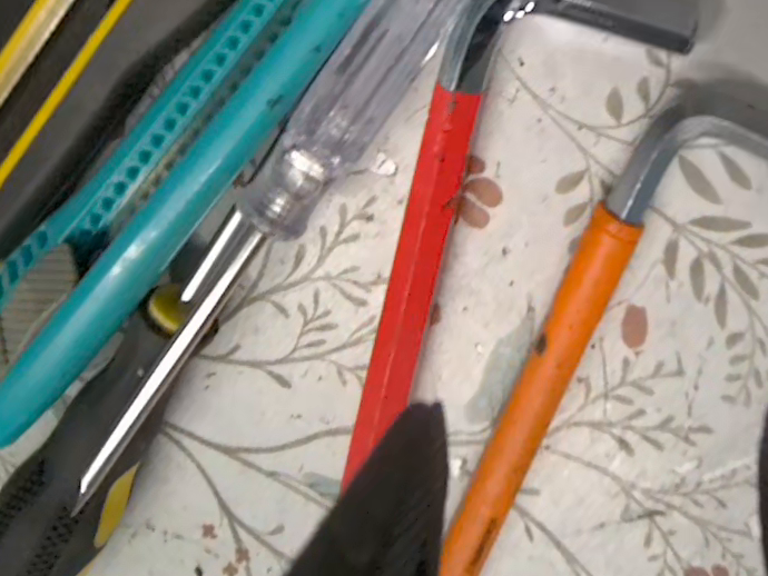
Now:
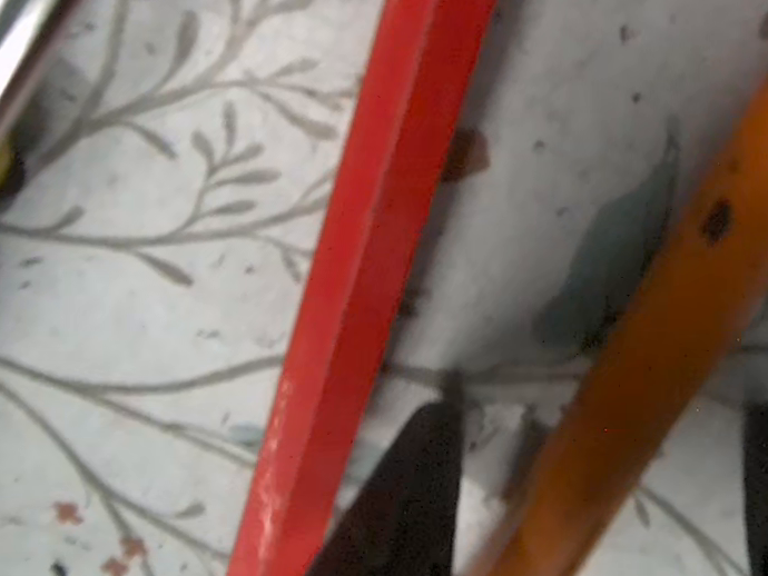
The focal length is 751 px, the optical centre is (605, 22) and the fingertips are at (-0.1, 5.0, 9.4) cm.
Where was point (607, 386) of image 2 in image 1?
[496, 438]
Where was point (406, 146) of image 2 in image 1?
[411, 302]
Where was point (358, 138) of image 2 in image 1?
[389, 299]
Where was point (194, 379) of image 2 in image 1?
[286, 444]
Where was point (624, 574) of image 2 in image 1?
[520, 575]
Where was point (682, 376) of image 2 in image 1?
[534, 436]
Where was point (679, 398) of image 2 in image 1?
[533, 451]
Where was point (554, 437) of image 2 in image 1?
[475, 476]
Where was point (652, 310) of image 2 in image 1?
[519, 396]
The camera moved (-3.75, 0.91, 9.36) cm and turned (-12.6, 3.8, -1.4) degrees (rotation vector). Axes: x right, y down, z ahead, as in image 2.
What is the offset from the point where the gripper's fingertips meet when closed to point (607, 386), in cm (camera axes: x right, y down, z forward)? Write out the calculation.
Same point in image 1: (496, 438)
Lens distortion: small
With the camera's turn undone = (496, 438) rotated by (12.6, -3.8, 1.4) degrees = (449, 243)
Shift in x = 449 − 607 = -158 px
Pixels from centre = 449 − 605 = -156 px
Depth = (focal length × move right − pixels from centre × move ahead) / shift = (751 × (-3.75) − (-156) × 9.36) / (-158) = (-2816.25 − (-1460.16)) / (-158) = -1356.09 / (-158) = 8.6 cm
Right of the camera ≈ 0.0 cm
Down from the camera ≈ 3.9 cm
From the fingertips = (right, down, depth) − fingertips = (0.0, 3.9, 8.6) − (-0.1, 5.0, 9.4) = (0.1, -1.1, -0.8) cm
Between the fingers? maybe
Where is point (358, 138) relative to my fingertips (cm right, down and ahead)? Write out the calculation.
Same point in image 1: (389, 299)
Lens distortion: small, but non-square pixels can throw off triangulation
Estimated depth ≈ 7.6 cm
Right of the camera = (x − centre x) × depth / focal length = (358 − 605) × 7.6 / 751 = -2.5 cm
Down from the camera = (y − centre y) × depth / focal length = (138 − 22) × 7.6 / 751 = 1.2 cm
From the fingertips = (right, down, depth) − fingertips = (-2.5, 1.2, 7.6) − (-0.1, 5.0, 9.4) = (-2.4, -3.8, -1.8) cm
Between the fingers? no
